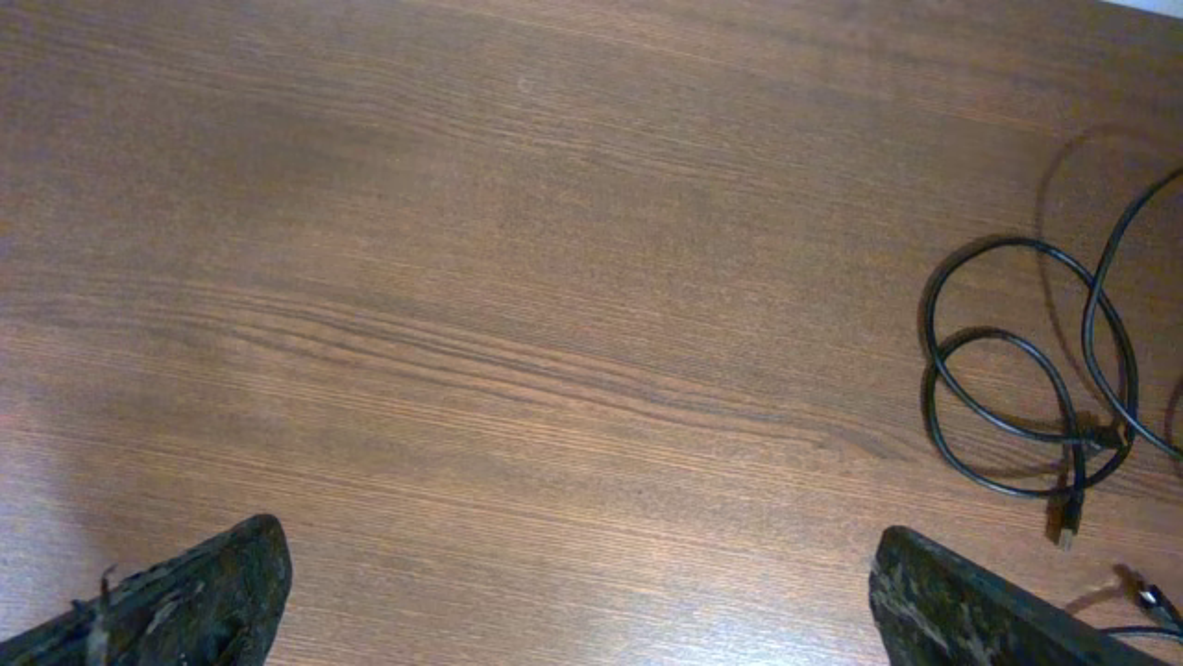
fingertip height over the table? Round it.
11 inches

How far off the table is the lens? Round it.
15 inches

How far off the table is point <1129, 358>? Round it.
0 inches

